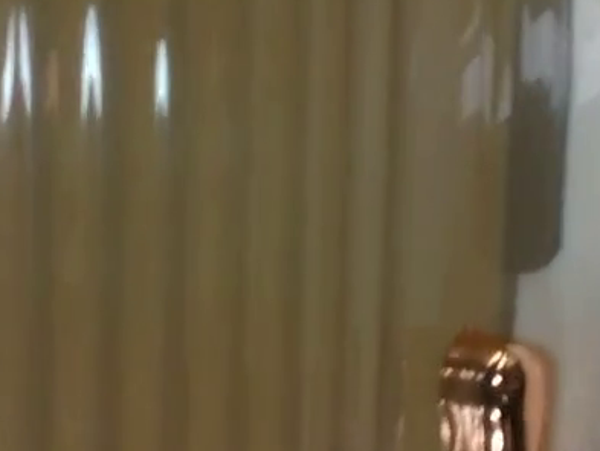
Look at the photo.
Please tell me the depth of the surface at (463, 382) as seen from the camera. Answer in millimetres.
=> Approx. 142 mm
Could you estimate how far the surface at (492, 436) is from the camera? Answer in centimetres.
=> Approx. 14.0 cm
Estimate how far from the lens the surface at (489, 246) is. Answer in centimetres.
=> Approx. 15.1 cm
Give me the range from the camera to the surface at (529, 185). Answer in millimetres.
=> Approx. 152 mm
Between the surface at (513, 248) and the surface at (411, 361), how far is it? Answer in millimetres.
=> Approx. 24 mm
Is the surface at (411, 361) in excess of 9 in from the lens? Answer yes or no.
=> No
